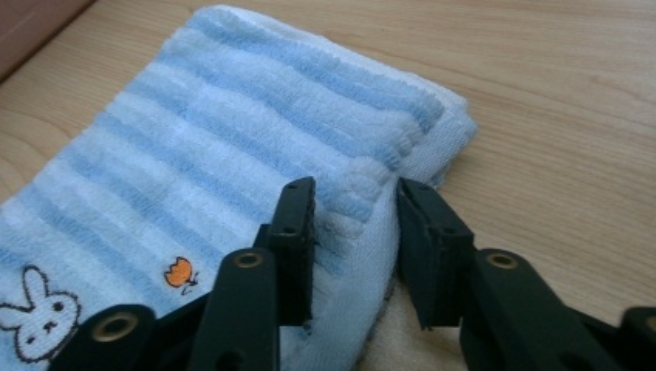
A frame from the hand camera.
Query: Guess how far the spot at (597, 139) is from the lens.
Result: I'd estimate 116 mm.
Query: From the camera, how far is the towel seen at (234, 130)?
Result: I'd estimate 121 mm.
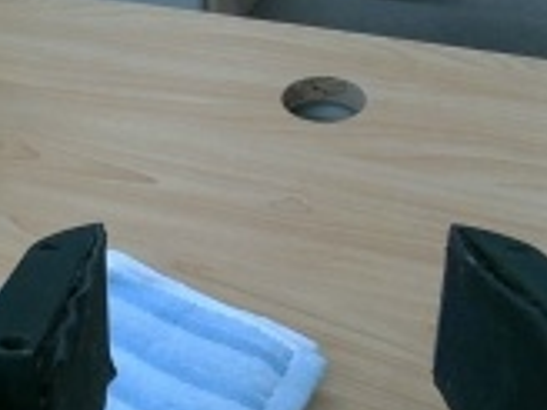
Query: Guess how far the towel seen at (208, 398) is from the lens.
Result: I'd estimate 254 mm.
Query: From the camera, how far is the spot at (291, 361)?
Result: I'd estimate 262 mm.
